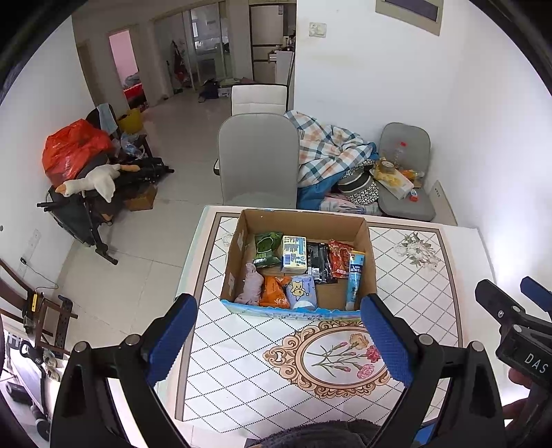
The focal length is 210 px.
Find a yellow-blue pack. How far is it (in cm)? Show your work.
Position in the image: (294, 254)
Edge pixels: (282, 255), (306, 255)
Size in pixels = 306 - 282 = 24 px
True size ~ 6.2 cm
Distance = focal length * true size / size in pixels = 210 * 6.2 / 24 = 54.2 cm
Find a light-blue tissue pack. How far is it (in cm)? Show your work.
Position in the image: (303, 292)
Edge pixels: (286, 295), (315, 290)
Size in pixels = sqrt((315 - 286)**2 + (295 - 290)**2) = 29 px
True size ~ 7.2 cm
Distance = focal length * true size / size in pixels = 210 * 7.2 / 29 = 52.1 cm
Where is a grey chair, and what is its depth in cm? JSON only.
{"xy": [257, 159], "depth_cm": 95.3}
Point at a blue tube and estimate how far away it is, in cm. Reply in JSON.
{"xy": [354, 281], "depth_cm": 48.3}
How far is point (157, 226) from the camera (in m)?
1.536
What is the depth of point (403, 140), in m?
1.057
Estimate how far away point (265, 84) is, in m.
1.147
